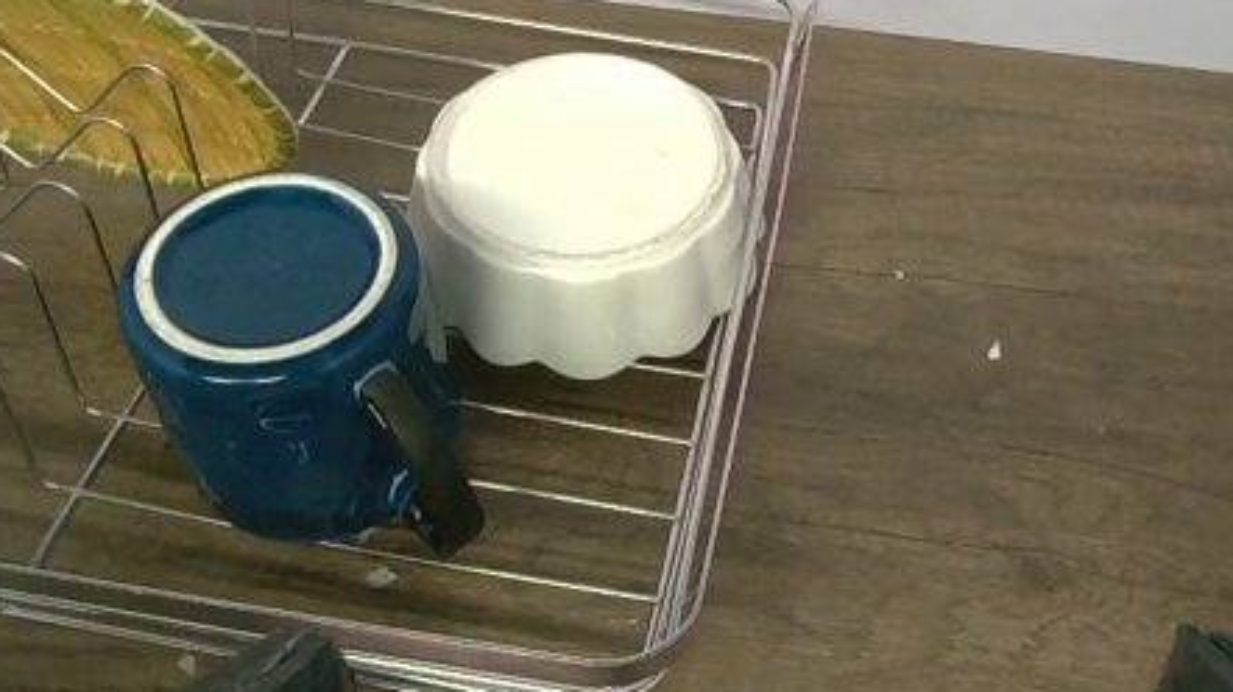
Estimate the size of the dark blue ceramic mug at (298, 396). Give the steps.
Actual size ≈ 11.4 cm
Endpoints: (239, 179), (337, 537)
Apparent size = √((337 − 239)² + (537 − 179)²) = 371 px
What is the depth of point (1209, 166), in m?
0.524
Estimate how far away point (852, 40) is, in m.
0.567
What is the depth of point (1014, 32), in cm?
56.2
